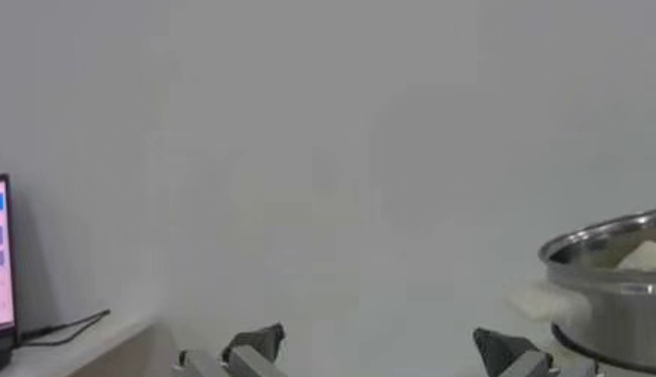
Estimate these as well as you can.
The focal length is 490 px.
* **camera depth of the spot at pixel <309, 30>:** 73.2 cm
* **the spot at pixel <414, 122> distance from viewpoint:** 71.3 cm
* **Euclidean the spot at pixel <83, 134>–the spot at pixel <643, 98>:** 83.3 cm
* **the spot at pixel <643, 98> depth (from camera):** 67.0 cm
* **the spot at pixel <447, 137> observed depth:** 70.8 cm
* **distance camera to the spot at pixel <469, 297>:** 70.7 cm
* **direct distance the spot at pixel <447, 137>–the spot at pixel <309, 30>:** 25.6 cm
